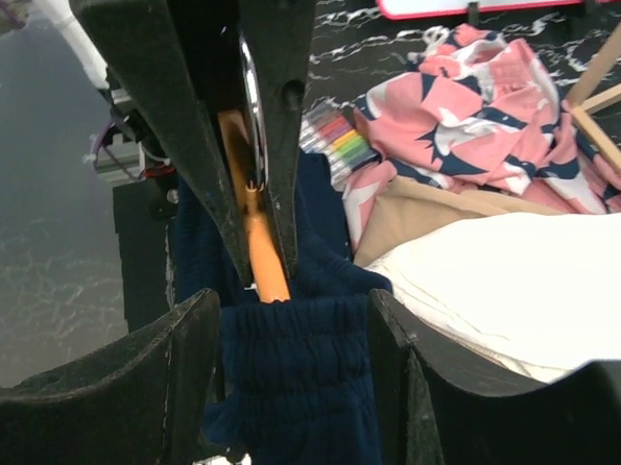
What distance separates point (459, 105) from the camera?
0.51 metres

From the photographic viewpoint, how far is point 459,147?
0.51 meters

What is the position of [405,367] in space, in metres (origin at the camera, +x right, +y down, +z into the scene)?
(0.018, 0.025, 0.083)

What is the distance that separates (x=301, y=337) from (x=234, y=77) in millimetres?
88

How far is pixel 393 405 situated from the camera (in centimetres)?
9.4

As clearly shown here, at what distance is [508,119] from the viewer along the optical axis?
0.51 meters

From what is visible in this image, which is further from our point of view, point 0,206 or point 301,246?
point 0,206

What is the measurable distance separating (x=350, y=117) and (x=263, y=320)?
1.532 ft

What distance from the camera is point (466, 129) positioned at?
0.51 metres

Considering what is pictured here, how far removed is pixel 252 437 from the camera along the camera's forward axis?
151 mm

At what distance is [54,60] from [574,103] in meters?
0.69

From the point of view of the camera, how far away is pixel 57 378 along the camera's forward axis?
0.07 m

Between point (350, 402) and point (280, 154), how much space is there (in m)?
0.09

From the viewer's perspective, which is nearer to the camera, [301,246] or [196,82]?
[196,82]

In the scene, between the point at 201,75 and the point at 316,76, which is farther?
the point at 316,76

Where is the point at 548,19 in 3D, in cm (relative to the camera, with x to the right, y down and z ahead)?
(33.7, -30.2, 63.9)

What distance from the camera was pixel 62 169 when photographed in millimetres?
575
